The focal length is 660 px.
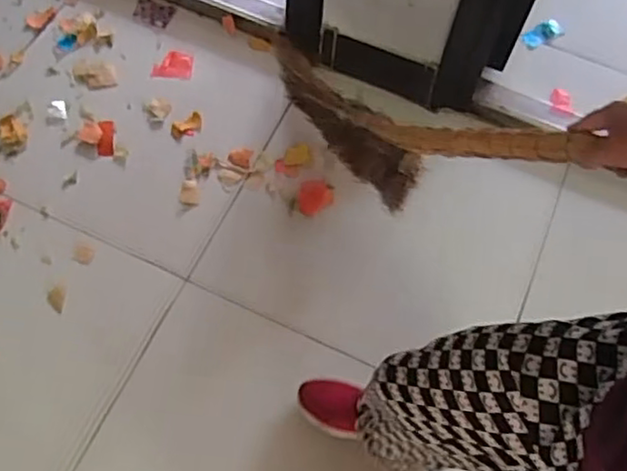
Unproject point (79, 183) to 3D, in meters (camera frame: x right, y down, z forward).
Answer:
(-0.493, -0.112, 1.397)

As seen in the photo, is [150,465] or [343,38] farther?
[343,38]

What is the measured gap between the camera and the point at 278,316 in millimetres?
1296

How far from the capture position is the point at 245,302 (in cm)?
130.5

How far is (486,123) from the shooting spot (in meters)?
1.534

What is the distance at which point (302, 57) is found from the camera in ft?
4.727

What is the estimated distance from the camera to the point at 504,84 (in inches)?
62.72

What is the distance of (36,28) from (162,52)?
1.012 ft

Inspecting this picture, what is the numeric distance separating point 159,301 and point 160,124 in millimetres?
416

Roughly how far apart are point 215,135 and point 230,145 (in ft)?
0.140

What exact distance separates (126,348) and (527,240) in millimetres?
811

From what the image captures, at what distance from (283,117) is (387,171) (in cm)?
43.9

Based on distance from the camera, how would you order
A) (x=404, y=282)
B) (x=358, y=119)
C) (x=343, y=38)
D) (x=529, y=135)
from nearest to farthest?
(x=529, y=135) < (x=358, y=119) < (x=404, y=282) < (x=343, y=38)

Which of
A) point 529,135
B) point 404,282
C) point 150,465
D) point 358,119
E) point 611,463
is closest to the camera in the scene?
point 611,463

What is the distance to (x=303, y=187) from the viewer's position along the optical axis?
4.638 feet

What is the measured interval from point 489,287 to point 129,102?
879mm

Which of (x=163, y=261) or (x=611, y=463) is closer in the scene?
(x=611, y=463)

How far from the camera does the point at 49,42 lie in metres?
1.548

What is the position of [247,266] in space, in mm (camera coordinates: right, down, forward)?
(-131, 61, 1335)

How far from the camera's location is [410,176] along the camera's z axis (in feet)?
3.625

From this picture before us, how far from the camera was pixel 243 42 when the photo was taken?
5.297 feet

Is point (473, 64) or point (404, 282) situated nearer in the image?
point (404, 282)

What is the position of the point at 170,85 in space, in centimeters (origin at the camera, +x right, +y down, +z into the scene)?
(-33.3, -35.3, 153.0)
